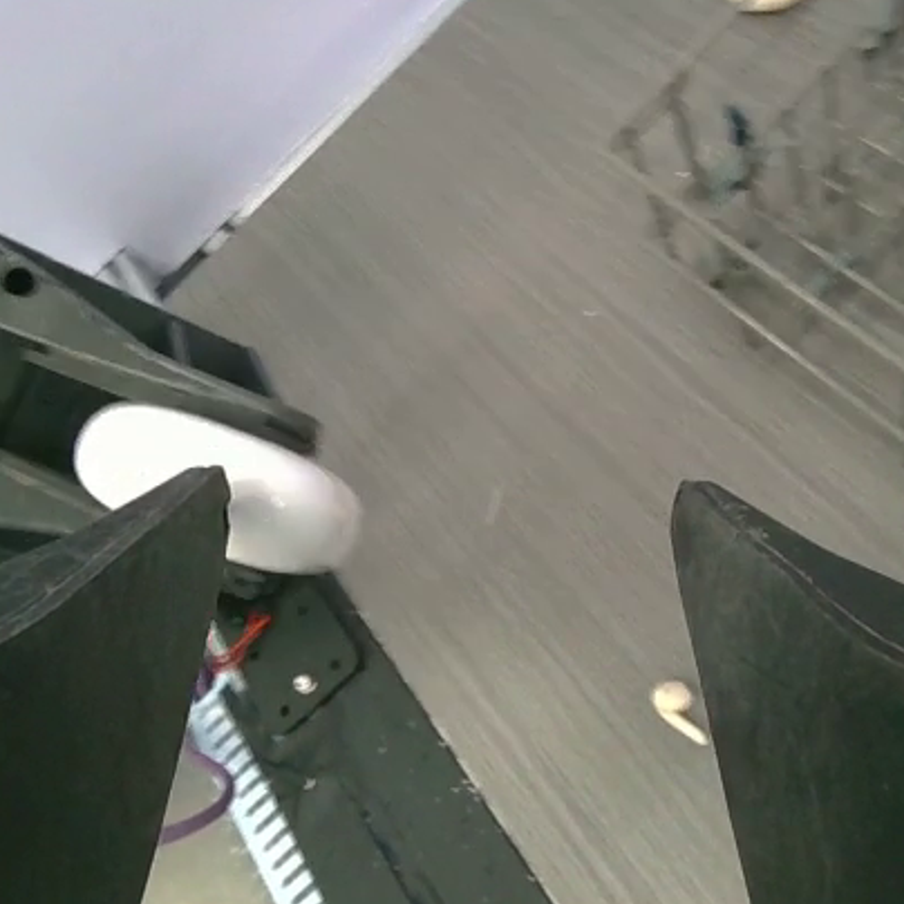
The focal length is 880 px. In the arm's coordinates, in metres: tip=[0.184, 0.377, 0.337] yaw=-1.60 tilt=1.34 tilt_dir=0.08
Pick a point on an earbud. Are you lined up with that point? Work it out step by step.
Earbud: at (674, 699)
Spot straight below the gripper: (732, 697)
Error right in the image ≈ -0.025 m
Error up in the image ≈ -0.001 m
Image right, in the arm's axes = (cos(yaw), sin(yaw)) = (cos(-1.60), sin(-1.60)) = (-0.029, -1.000)
Image up, in the arm's axes = (-sin(yaw), cos(yaw)) = (1.000, -0.029)
Move = error right * image right + error up * image up = -0.025 * (-0.029, -1.000) + (-0.001) * (1.000, -0.029) = (0.000, 0.025) m
New position = tip + move = (0.184, 0.377) + (0.000, 0.025) = (0.184, 0.402) m
Distance to move = sqrt(0.000^2 + 0.025^2) = 0.025 m
Lined up (within 0.02 m)? 0.025 >= 0.02, so no
